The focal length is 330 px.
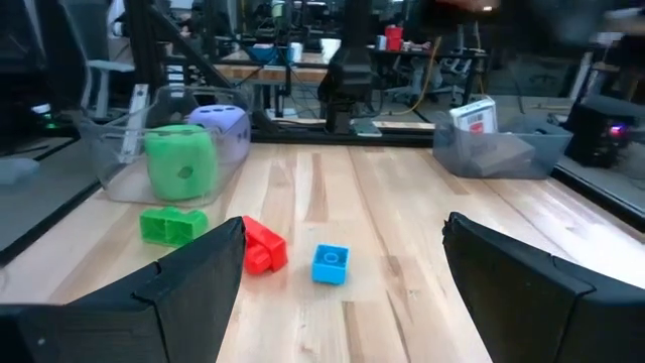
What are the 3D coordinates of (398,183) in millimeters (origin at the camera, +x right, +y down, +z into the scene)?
(123, 6, 520)

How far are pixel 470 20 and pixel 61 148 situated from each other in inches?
28.25

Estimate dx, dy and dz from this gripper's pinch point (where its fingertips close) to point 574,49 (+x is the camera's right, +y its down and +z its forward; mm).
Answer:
(149, -99, 94)

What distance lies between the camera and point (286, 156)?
60.1cm

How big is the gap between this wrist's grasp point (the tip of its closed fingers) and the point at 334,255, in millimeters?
218

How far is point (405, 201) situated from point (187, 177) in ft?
0.975

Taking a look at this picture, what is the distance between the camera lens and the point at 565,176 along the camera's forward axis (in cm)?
54.7

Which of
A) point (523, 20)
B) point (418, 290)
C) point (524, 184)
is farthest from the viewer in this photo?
point (524, 184)

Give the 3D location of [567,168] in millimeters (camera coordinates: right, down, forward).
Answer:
(428, -18, 561)

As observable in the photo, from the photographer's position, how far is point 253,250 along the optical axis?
1.035ft

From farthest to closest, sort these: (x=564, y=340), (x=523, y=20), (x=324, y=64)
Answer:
(x=324, y=64) → (x=523, y=20) → (x=564, y=340)

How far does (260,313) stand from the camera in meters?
0.282

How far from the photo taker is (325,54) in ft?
6.919

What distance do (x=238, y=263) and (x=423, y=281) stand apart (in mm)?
271

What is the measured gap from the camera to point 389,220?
1.380 feet

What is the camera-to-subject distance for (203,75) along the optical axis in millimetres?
604

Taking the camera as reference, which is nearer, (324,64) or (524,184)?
(524,184)

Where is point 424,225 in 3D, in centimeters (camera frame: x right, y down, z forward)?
(13.2, 5.8, 41.5)

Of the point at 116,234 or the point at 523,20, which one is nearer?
the point at 523,20

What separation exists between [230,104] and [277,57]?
1209 mm

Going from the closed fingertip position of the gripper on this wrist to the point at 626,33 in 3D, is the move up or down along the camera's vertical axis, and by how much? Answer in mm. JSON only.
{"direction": "up", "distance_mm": 118}

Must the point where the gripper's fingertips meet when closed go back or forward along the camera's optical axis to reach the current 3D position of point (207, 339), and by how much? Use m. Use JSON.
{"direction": "back", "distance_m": 0.031}

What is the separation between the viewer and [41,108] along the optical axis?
63.1cm

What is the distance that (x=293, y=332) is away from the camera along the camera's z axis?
266 mm

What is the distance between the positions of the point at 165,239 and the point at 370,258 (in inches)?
8.71

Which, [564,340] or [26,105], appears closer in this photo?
[564,340]

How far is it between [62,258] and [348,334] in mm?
293
